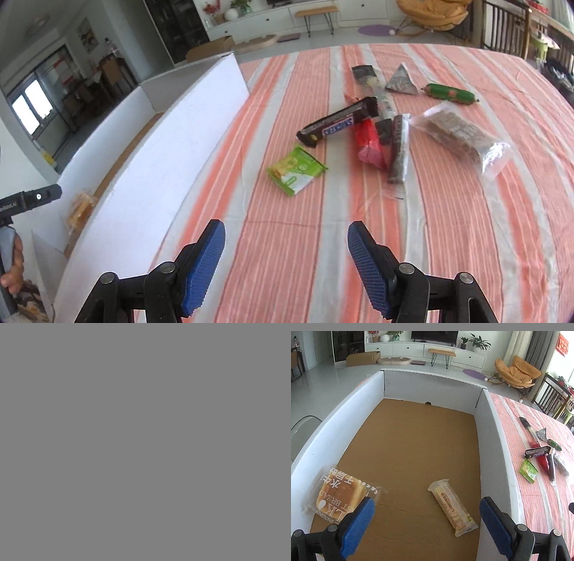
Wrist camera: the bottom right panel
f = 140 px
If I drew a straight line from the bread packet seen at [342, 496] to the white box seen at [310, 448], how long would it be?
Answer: Just about 9.4 centimeters.
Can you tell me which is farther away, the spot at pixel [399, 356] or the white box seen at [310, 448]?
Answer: I'd go with the spot at pixel [399, 356].
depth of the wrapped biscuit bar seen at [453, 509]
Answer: It's roughly 21.9 centimeters from the lens.
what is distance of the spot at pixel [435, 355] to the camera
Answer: Looks like 230.9 centimeters.
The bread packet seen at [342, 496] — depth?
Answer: 15.9 centimeters.
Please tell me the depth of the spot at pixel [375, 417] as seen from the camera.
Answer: The depth is 35.6 centimeters.
